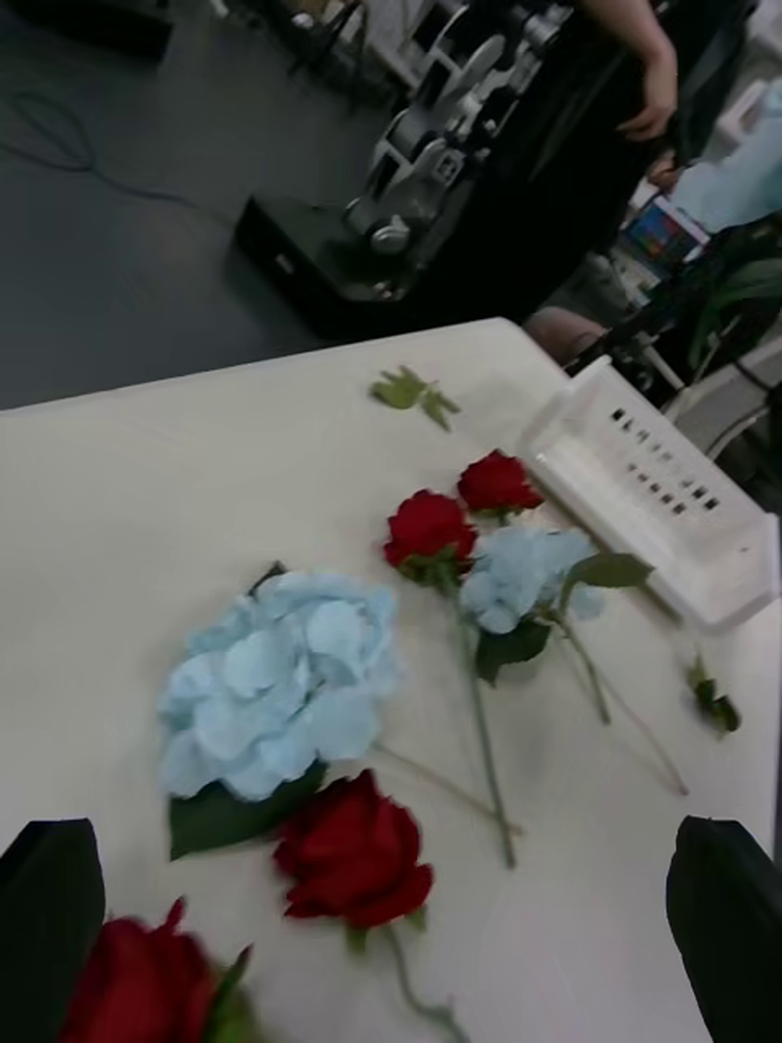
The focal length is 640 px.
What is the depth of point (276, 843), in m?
0.37
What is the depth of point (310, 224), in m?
2.48
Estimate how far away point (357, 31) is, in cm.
446.5
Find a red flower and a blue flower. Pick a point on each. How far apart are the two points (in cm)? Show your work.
Red flower: pixel (354, 853), depth ≈ 33.6 cm
Blue flower: pixel (294, 672), depth ≈ 36.1 cm
Gap across the image ≈ 9.7 cm
Depth gap = 36.1 − 33.6 = 2.5 cm
Straight-line distance = √(gap across the image² + depth gap²) = √(9.7² + 2.5²) = 10.0 cm
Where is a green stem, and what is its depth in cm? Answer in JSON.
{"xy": [443, 1019], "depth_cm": 36.5}
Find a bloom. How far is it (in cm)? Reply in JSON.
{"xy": [131, 980], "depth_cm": 24.8}
